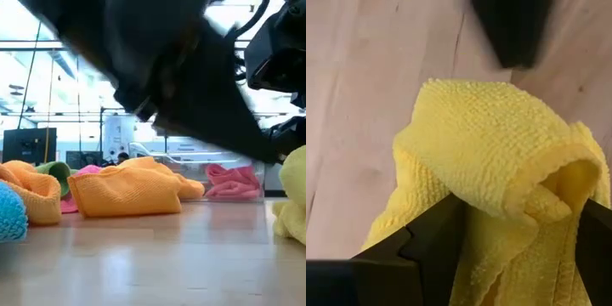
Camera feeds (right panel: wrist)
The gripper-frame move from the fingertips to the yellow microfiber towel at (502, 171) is 0.8 cm left, 2.5 cm up and 2.7 cm back.
